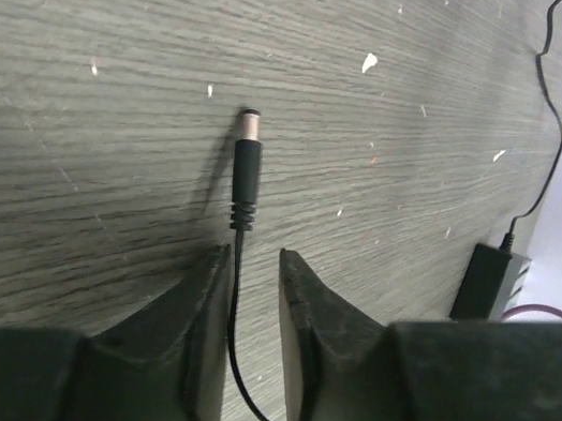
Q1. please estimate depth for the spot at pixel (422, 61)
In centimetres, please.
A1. 21.7 cm.

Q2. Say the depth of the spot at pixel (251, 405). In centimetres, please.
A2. 18.5 cm.

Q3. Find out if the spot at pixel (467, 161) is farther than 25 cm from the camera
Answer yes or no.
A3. Yes.

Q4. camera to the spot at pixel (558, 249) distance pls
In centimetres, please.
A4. 62.6 cm.

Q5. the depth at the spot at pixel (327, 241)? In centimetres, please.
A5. 20.2 cm.

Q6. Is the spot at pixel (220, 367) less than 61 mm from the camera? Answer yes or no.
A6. No.

